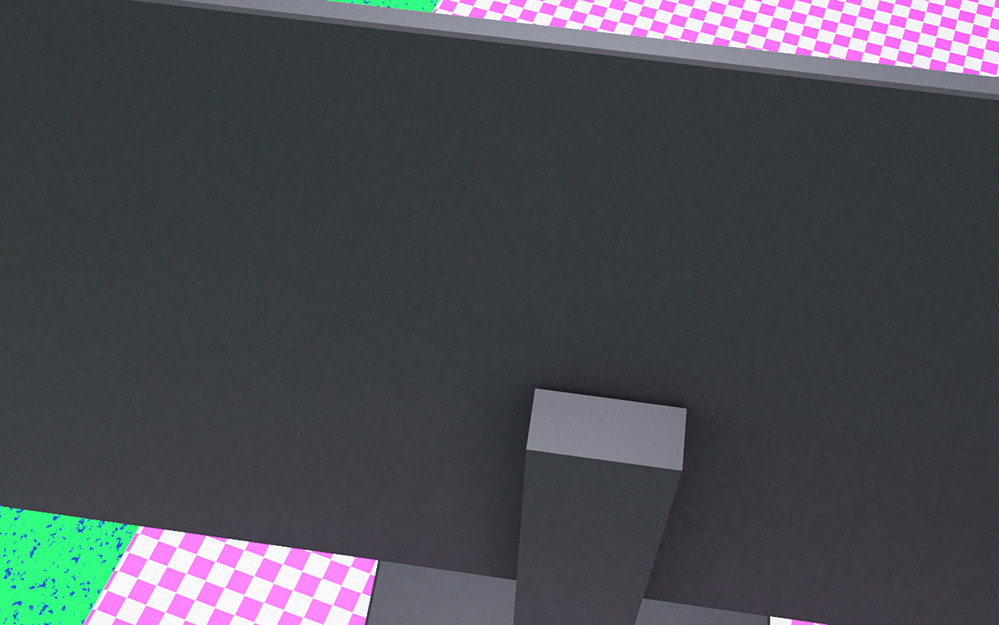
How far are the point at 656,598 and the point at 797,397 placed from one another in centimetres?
20.5

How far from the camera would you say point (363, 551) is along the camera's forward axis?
0.614 m

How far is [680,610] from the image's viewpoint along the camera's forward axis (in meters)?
0.692

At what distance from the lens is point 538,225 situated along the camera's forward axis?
378mm

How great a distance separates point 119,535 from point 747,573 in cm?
131.9

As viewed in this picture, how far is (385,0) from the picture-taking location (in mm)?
2297

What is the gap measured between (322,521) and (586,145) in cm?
30.4

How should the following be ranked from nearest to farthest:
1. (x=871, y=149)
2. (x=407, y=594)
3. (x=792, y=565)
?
(x=871, y=149), (x=792, y=565), (x=407, y=594)

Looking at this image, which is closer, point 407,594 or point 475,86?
point 475,86

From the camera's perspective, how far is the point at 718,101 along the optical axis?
12.76 inches

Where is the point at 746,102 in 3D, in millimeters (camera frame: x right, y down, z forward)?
(64, -54, 323)

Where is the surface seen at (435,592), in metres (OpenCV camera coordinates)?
(-0.035, 0.155, 0.695)

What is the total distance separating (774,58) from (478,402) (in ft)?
0.662

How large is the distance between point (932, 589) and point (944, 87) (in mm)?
313

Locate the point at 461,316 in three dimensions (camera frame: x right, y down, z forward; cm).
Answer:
(-1.3, 0.1, 42.6)

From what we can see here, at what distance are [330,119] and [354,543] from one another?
12.01 inches

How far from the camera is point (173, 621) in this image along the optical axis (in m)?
0.694

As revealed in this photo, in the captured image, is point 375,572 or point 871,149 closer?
point 871,149

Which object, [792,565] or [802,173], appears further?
[792,565]

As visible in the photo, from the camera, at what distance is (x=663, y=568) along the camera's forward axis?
1.899 ft

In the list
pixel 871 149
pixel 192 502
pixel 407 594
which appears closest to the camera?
pixel 871 149

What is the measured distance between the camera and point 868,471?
475mm

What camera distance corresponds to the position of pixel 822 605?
58.8 cm
